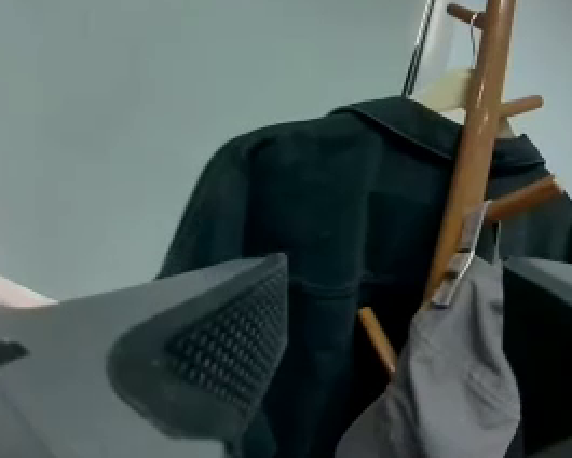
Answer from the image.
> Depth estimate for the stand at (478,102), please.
25.5 cm
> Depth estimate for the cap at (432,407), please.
22.0 cm
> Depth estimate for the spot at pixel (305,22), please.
113.7 cm
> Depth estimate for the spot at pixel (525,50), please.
99.4 cm
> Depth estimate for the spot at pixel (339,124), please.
28.2 cm
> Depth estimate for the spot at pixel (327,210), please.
29.8 cm
